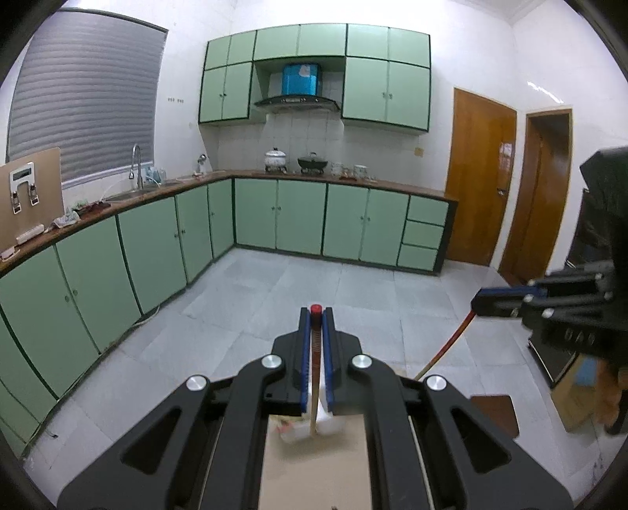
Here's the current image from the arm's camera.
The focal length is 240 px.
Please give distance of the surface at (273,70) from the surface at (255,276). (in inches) roughly 87.5 inches
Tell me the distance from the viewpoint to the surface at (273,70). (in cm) That's 202.7 centimeters.
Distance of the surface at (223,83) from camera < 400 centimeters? Yes.
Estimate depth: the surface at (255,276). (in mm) The surface at (255,276) sits about 2009 millimeters away.
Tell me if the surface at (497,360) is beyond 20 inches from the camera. Yes.
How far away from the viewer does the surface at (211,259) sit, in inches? 81.4 inches or so.
